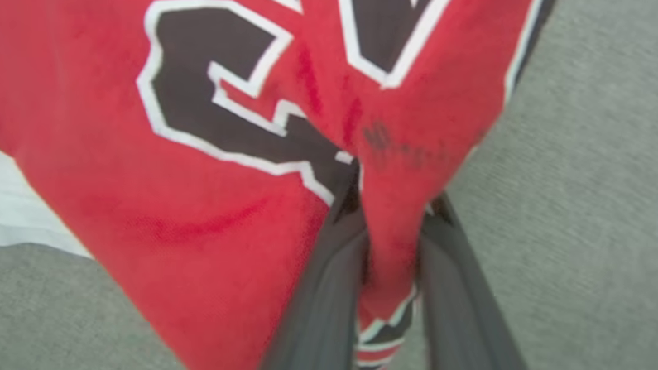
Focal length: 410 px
Question: Report the depth value at pixel (516, 118). Use millimeters.
Answer: 146 mm

Question: For this image, determine the depth of pixel (508, 209). Use millimeters.
Answer: 147 mm

Question: Depth check: which is nearer the camera, pixel (36, 244) or pixel (626, 329)?
Answer: pixel (626, 329)

Question: I'd like the distance from the camera to pixel (94, 274). Use millimeters.
Answer: 166 mm

